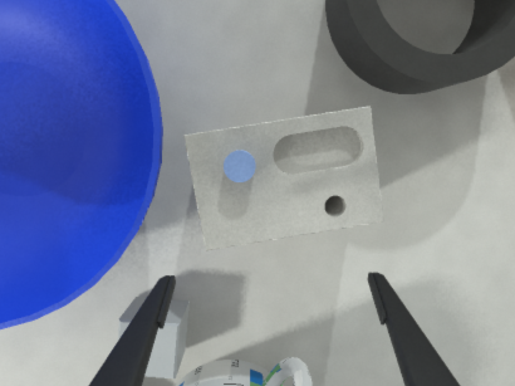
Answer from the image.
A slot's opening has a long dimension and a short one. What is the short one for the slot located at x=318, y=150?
~2 cm
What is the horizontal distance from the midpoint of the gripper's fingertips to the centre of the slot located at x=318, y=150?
~5 cm
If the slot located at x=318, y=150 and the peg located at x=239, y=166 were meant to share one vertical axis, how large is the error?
~4 cm
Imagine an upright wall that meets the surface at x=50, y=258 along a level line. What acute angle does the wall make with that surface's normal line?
~44 degrees
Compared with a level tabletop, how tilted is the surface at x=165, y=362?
~0 degrees
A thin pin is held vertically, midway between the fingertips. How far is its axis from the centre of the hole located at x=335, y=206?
~4 cm
